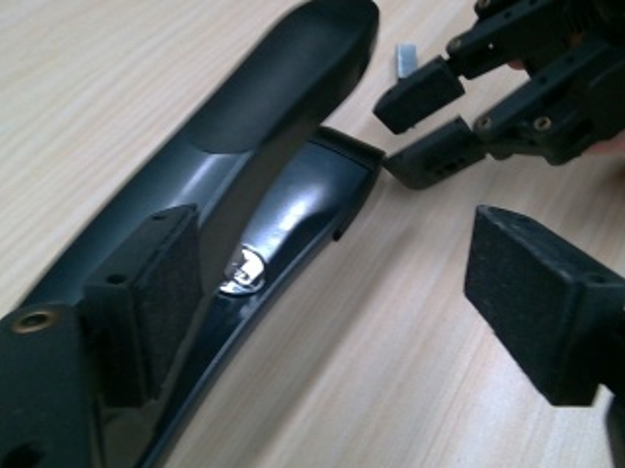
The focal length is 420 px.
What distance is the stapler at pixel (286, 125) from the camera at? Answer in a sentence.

The range from the camera to the stapler at pixel (286, 125) is 133 mm.

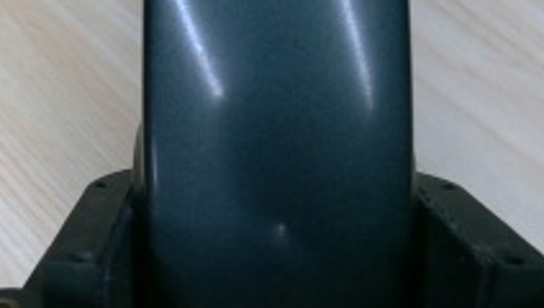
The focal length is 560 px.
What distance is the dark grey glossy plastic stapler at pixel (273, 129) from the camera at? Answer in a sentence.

The range from the camera to the dark grey glossy plastic stapler at pixel (273, 129) is 82 mm.

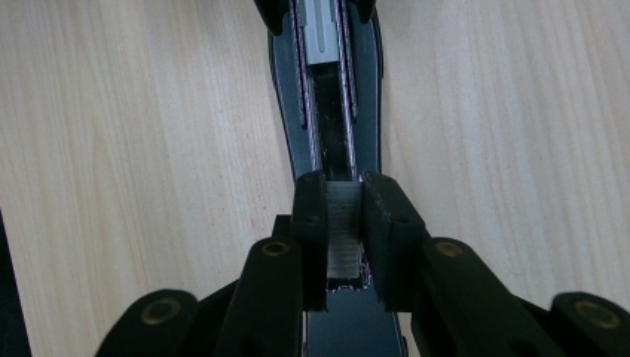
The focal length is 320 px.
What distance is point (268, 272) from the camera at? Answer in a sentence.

The range from the camera to point (268, 272) is 65 mm.

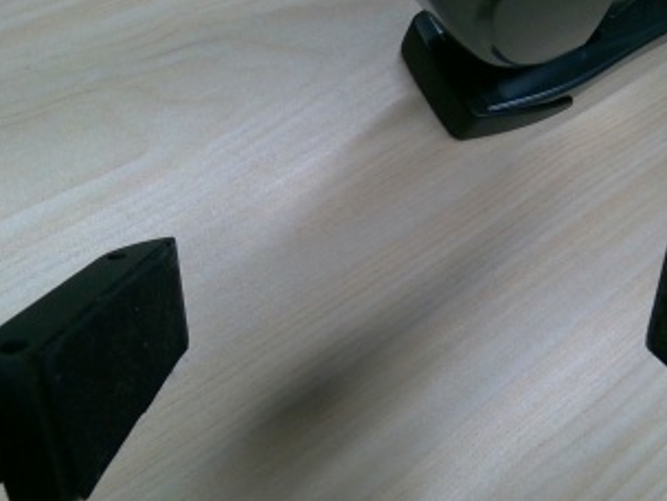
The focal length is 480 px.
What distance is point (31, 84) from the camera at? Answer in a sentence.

The range from the camera to point (31, 84) is 160 mm.

